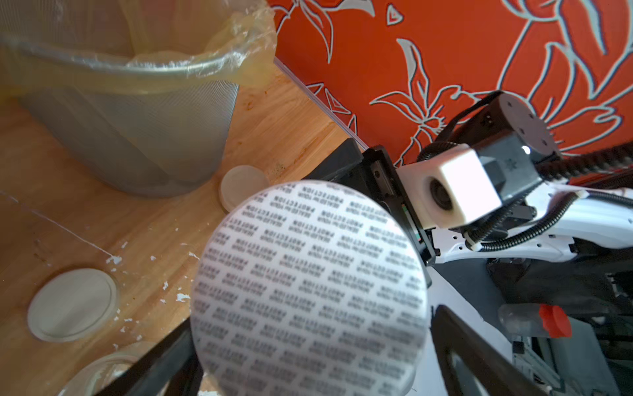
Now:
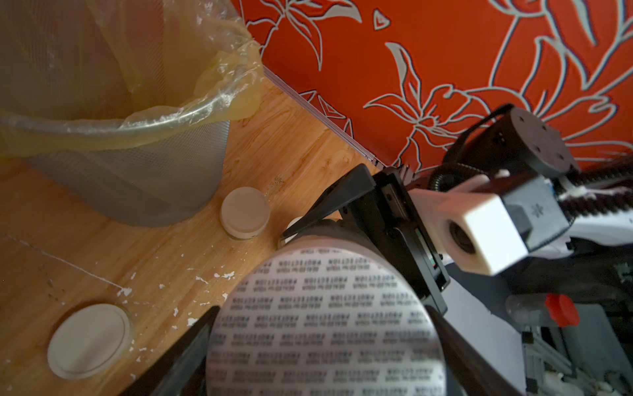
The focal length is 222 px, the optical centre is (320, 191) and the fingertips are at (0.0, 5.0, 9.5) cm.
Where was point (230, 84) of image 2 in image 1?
[243, 44]
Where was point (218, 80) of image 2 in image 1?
[231, 38]
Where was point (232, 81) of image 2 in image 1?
[245, 41]
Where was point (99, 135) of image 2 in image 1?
[104, 70]
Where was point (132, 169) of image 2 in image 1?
[134, 124]
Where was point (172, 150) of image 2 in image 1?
[176, 113]
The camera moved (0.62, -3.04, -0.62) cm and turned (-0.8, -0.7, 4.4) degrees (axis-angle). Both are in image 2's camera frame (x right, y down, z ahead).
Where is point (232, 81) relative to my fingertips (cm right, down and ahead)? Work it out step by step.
In image 1: (245, 41)
Lens distortion: small, but non-square pixels can throw off triangulation
Depth by eye ≈ 22.0 cm
Right of the camera ≈ -8.7 cm
Down from the camera ≈ -10.3 cm
Offset = (right, down, depth) − fingertips = (-8.7, -10.3, 22.0) − (0.0, 5.0, 9.5) = (-8.7, -15.3, 12.5) cm
Between the fingers? no
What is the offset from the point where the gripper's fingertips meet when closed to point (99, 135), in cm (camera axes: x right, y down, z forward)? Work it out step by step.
In image 1: (104, 70)
Lens distortion: small, but non-square pixels can throw off triangulation
Depth by eye ≈ 16.1 cm
Right of the camera ≈ -16.0 cm
Down from the camera ≈ -3.8 cm
Offset = (right, down, depth) − fingertips = (-16.0, -3.8, 16.1) − (0.0, 5.0, 9.5) = (-16.0, -8.8, 6.6) cm
Between the fingers? no
